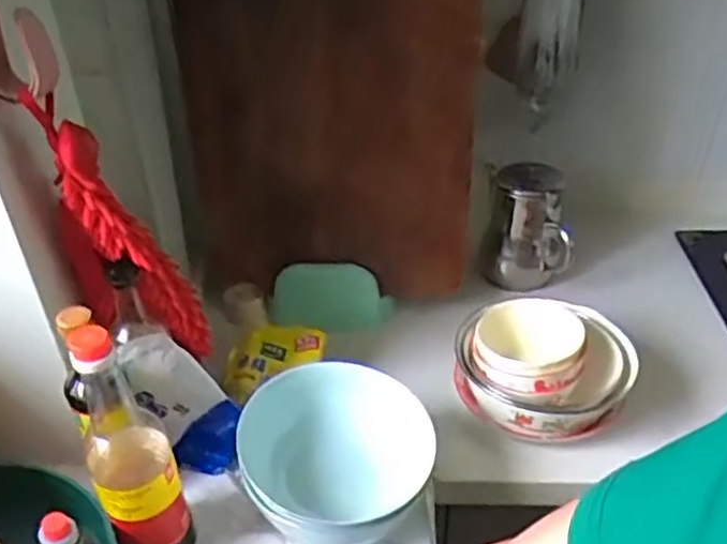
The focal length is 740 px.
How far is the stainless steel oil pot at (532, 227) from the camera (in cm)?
106.0
